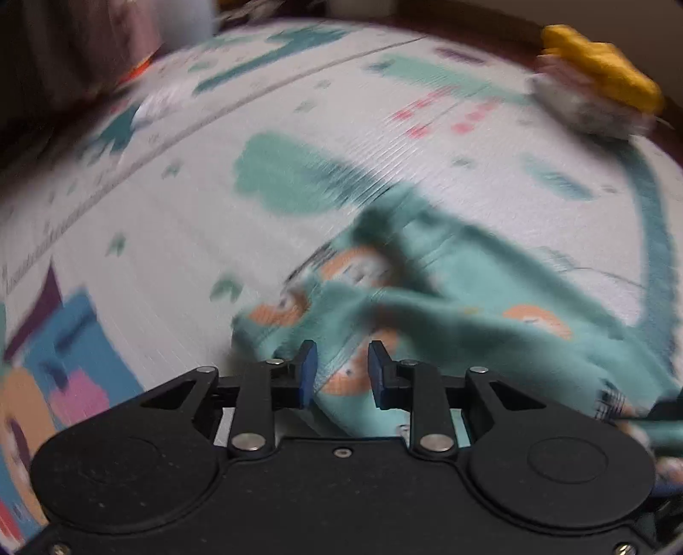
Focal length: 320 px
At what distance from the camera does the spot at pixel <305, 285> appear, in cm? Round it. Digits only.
18
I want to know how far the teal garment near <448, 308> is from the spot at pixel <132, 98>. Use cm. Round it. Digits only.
73
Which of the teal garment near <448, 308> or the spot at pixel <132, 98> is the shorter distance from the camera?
teal garment near <448, 308>
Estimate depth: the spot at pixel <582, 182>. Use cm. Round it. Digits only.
30
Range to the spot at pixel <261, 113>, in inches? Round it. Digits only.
15
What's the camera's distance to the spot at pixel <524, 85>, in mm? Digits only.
477
